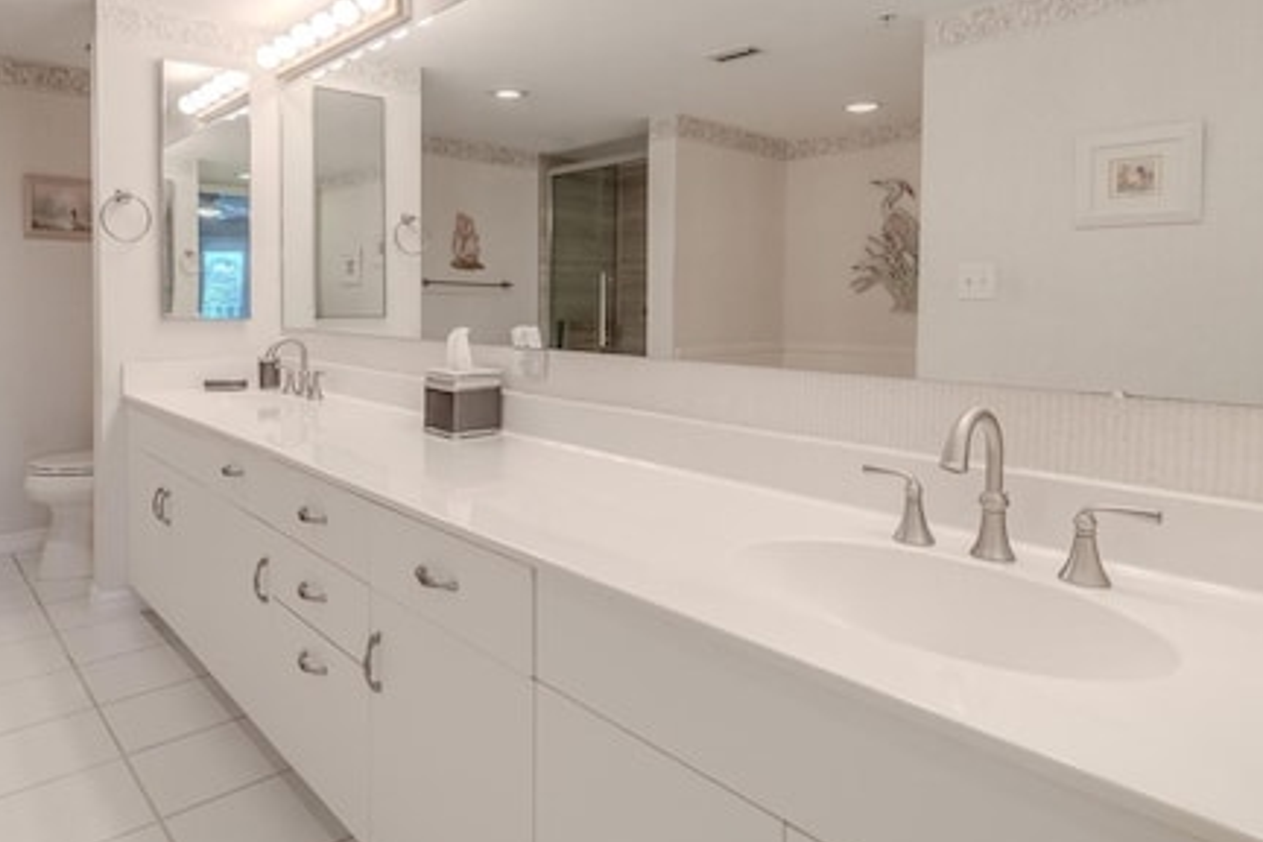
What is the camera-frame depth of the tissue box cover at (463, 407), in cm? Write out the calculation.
Edges: (423, 403), (503, 403)
Actual span across the line of sight ~ 19.2 cm
Span in pixels = 503 - 423 = 80 px
Focal length ~ 780 px
Depth = focal length * actual span / span in pixels = 780 * 19.2 / 80 = 187.2 cm
